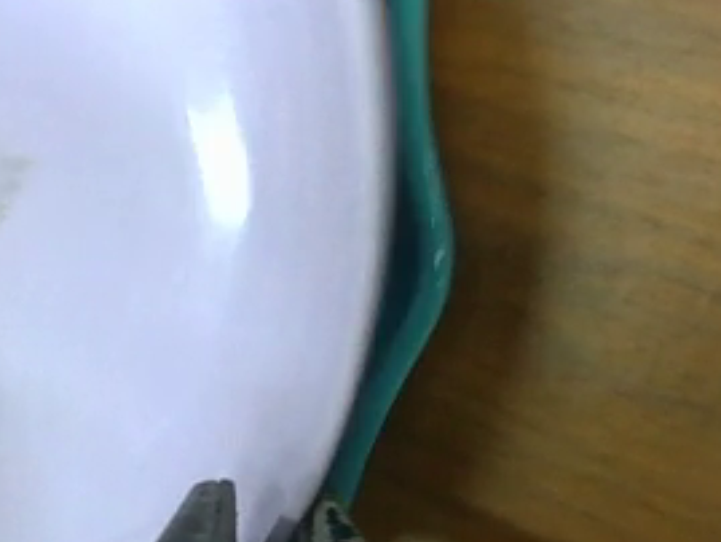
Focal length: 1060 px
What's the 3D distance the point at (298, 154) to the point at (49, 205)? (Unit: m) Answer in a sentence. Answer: In the real scene, the point at (298, 154) and the point at (49, 205) are separated by 0.048 meters, point to point.
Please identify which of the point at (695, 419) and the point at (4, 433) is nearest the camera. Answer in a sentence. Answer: Of the point at (4, 433) and the point at (695, 419), the one nearer the lens is the point at (695, 419).
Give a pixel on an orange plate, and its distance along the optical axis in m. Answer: There isn't an orange plate in this view.
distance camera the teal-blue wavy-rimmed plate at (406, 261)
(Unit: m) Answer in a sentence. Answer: The teal-blue wavy-rimmed plate at (406, 261) lies at roughly 0.164 meters from the camera.
